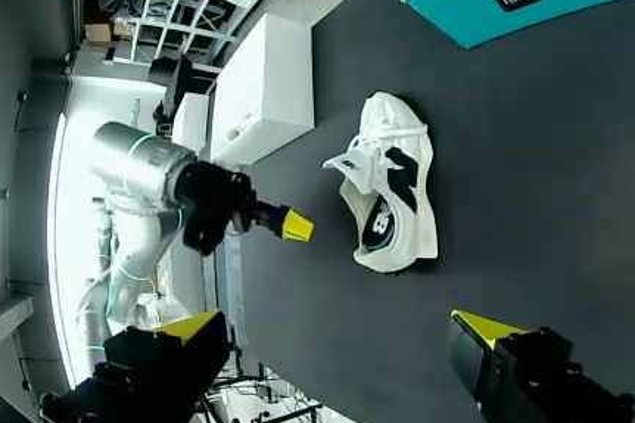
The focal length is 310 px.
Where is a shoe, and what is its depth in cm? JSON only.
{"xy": [391, 202], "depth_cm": 41.7}
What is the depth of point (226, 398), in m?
3.59
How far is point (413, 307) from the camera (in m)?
0.48
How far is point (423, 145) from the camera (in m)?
0.45
